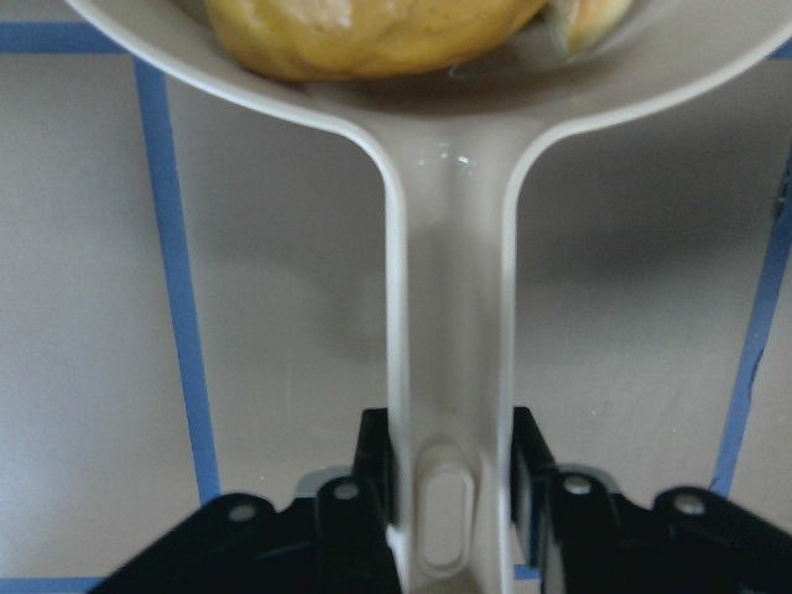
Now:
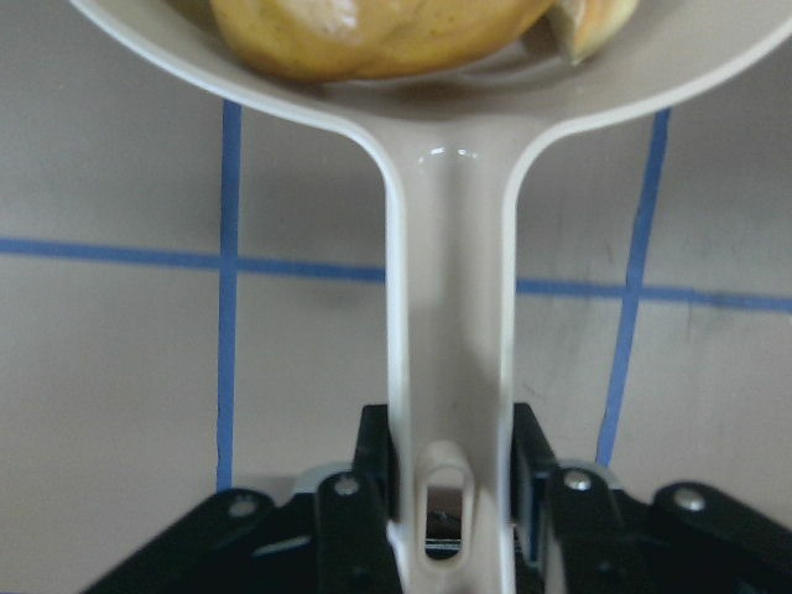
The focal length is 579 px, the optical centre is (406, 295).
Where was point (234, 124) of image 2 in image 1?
[204, 444]
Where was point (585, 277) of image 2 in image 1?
hidden
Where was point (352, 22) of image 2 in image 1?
moved
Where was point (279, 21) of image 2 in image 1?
moved
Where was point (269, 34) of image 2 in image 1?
moved
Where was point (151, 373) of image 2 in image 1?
out of view
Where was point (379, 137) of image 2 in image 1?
moved
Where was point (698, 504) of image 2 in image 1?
on the gripper
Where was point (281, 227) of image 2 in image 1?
hidden
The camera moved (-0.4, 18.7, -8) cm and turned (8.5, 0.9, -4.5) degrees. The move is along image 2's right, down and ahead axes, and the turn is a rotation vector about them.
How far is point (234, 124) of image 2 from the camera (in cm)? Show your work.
Same point in image 1: (204, 444)
Lens distortion: small
Corrected for the turn = (204, 444) rotated by (-8.5, -0.9, 4.5) degrees = (168, 523)
Parallax in y = 523 − 124 = 399 px
Pixels from centre = 523 − 295 = 228 px
Depth = (focal length × move down − pixels from centre × move ahead) ÷ parallax = (579 × 18.7 − 228 × (-8)) ÷ 399 = (10827.3 − (-1824)) ÷ 399 = 12651.3 ÷ 399 = 31.7 cm
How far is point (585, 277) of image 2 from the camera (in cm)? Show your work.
Same point in image 1: hidden, so can't triangulate
Depth by eye ≈ 34.3 cm
